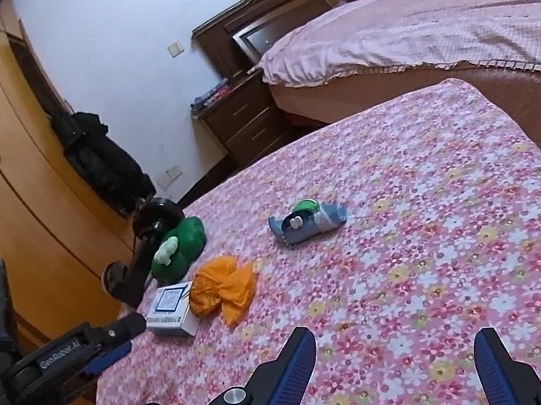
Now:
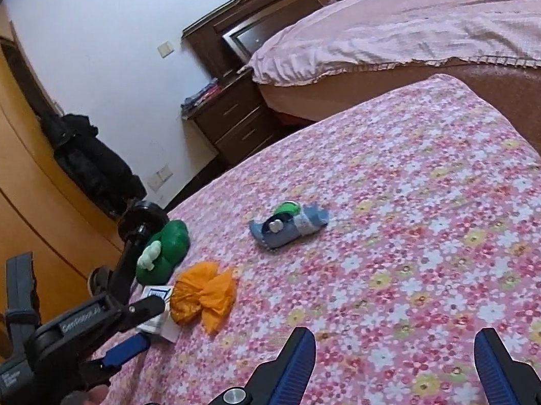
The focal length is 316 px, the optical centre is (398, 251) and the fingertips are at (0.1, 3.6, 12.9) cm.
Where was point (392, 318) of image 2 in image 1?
[410, 308]
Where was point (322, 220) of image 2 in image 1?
[341, 217]
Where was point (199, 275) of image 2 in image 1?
[218, 269]
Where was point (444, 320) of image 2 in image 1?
[459, 310]
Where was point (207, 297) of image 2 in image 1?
[227, 290]
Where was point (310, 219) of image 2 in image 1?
[330, 216]
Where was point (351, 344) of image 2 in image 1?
[370, 334]
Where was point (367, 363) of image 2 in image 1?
[386, 350]
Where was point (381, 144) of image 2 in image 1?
[396, 146]
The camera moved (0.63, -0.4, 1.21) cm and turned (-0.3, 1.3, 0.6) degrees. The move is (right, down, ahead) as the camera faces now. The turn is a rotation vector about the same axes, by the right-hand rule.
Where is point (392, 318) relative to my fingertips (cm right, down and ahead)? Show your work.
Match in image 1: (410, 308)
Lens distortion: small
Without the rotation = (410, 308) rotated by (0.3, -1.3, -0.6) degrees = (403, 306)
Parallax in y = 306 − 318 = -12 px
Pixels from centre = 306 − 251 = 55 px
Depth = (focal length × move down − pixels from centre × move ahead) ÷ parallax = (316 × (-0.4) − 55 × 1.21) ÷ (-12) = (-126.4 − 66.55) ÷ (-12) = -192.95 ÷ (-12) = 16.1 cm
Right of the camera = (x − centre x) × depth ÷ focal length = (392 − 398) × 16.1 ÷ 316 = -0.3 cm
Down from the camera = (y − centre y) × depth ÷ focal length = (318 − 251) × 16.1 ÷ 316 = 3.4 cm
Offset = (right, down, depth) − fingertips = (-0.3, 3.4, 16.1) − (0.1, 3.6, 12.9) = (-0.4, -0.2, 3.2) cm
Is that point where the fingertips would close? no
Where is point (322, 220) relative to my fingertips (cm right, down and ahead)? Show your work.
Match in image 1: (341, 217)
Lens distortion: too large to triangulate
Estimated depth ≈ 22.9 cm
Right of the camera = (x − centre x) × depth ÷ focal length = (322 − 398) × 22.9 ÷ 316 = -5.5 cm
Down from the camera = (y − centre y) × depth ÷ focal length = (220 − 251) × 22.9 ÷ 316 = -2.2 cm
Offset = (right, down, depth) − fingertips = (-5.5, -2.2, 22.9) − (0.1, 3.6, 12.9) = (-5.6, -5.8, 10.0) cm
Is that point where the fingertips would close? no
